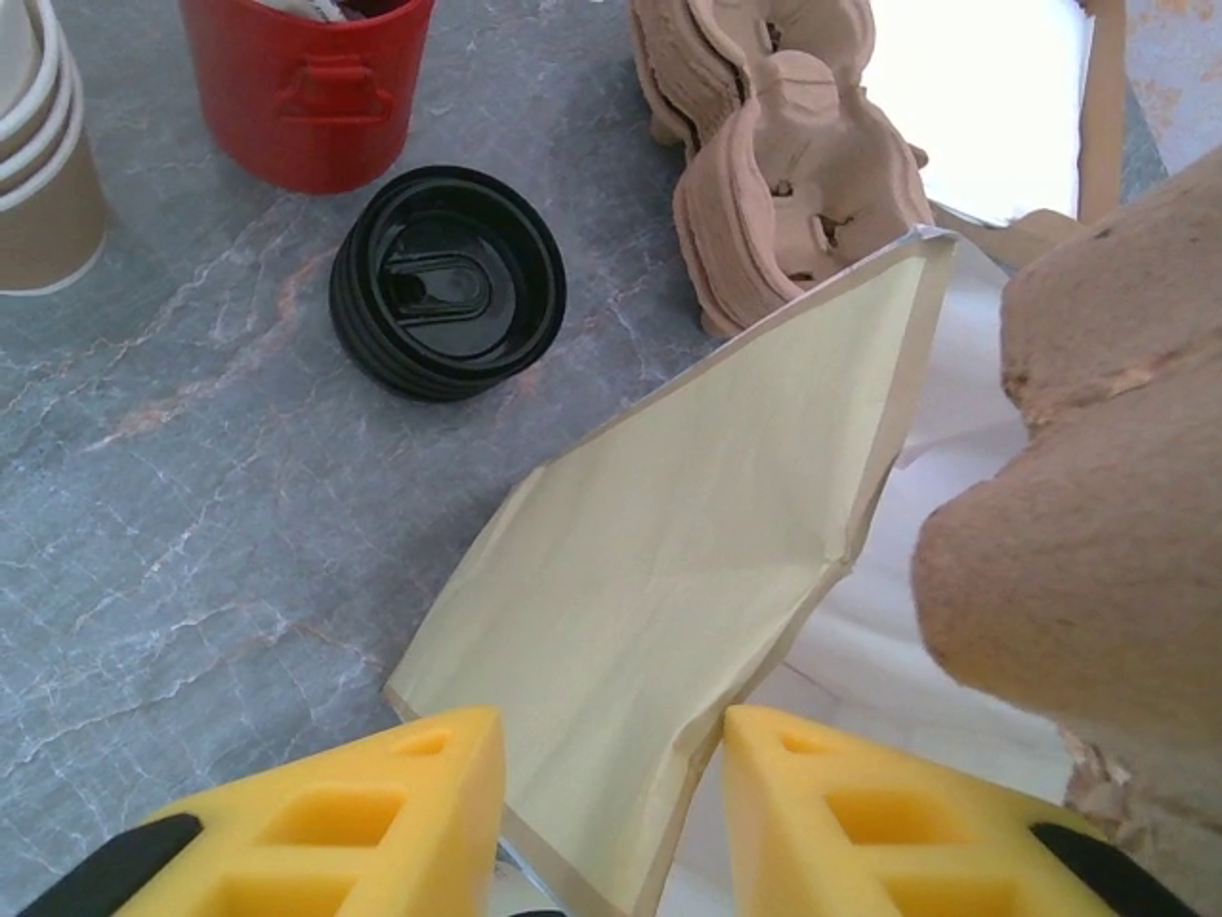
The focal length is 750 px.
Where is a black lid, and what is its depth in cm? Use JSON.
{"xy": [447, 272], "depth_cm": 31.5}
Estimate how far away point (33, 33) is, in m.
0.20
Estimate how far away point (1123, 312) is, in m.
0.07
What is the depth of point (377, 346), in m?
0.29
